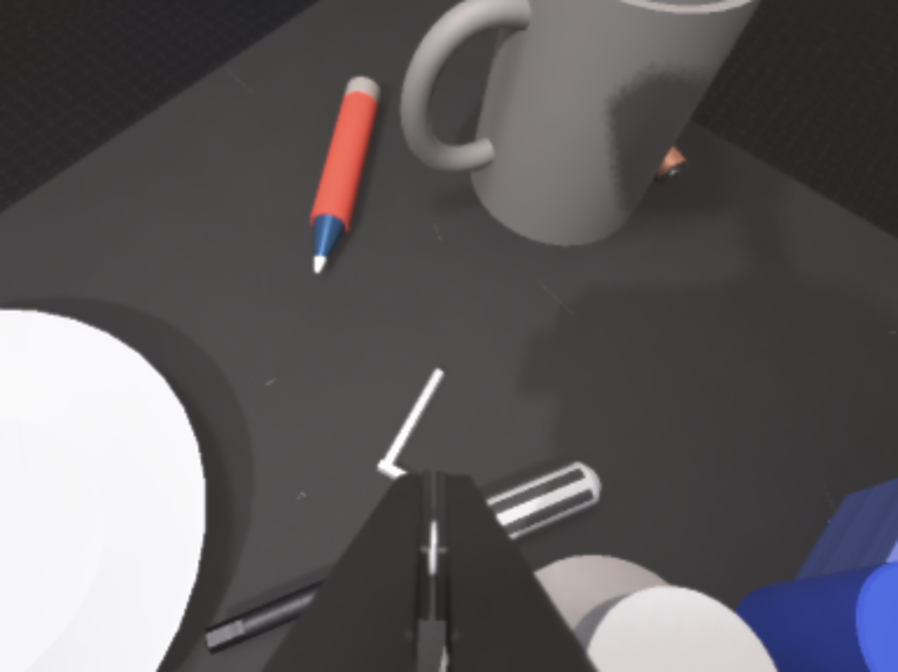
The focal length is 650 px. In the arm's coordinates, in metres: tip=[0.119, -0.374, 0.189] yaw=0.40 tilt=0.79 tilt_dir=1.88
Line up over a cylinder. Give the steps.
Cylinder: pixel (885, 647)
Going straight down, the gripper lands at: (401, 572)
Error right in the image ≈ 0.105 m
Error up in the image ≈ -0.018 m
Image right, in the arm's axes = (cos(yaw), sin(yaw)) = (cos(0.40), sin(0.40)) = (0.921, 0.389)
Image up, in the arm's axes = (-sin(yaw), cos(yaw)) = (-0.389, 0.921)
Move = error right × image right + error up × image up = 0.105 × (0.921, 0.389) + (-0.018) × (-0.389, 0.921) = (0.104, 0.024) m
Goal = tip + move = (0.119, -0.374) + (0.104, 0.024) = (0.223, -0.350) m
Distance to move = √(0.104² + 0.024²) = 0.107 m
Lined up to begin with (within 0.02 m)? 0.107 ≥ 0.02, so no
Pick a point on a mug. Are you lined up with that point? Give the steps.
Mug: pixel (595, 50)
Going straight down, the gripper lands at: (401, 572)
Error right in the image ≈ 0.046 m
Error up in the image ≈ 0.128 m
Image right, in the arm's axes = (cos(yaw), sin(yaw)) = (cos(0.40), sin(0.40)) = (0.921, 0.389)
Image up, in the arm's axes = (-sin(yaw), cos(yaw)) = (-0.389, 0.921)
Move = error right × image right + error up × image up = 0.046 × (0.921, 0.389) + 0.128 × (-0.389, 0.921) = (-0.007, 0.136) m
Goal = tip + move = (0.119, -0.374) + (-0.007, 0.136) = (0.112, -0.238) m
Distance to move = √((-0.007)² + 0.136²) = 0.136 m
Lined up (within 0.02 m)? 0.136 ≥ 0.02, so no
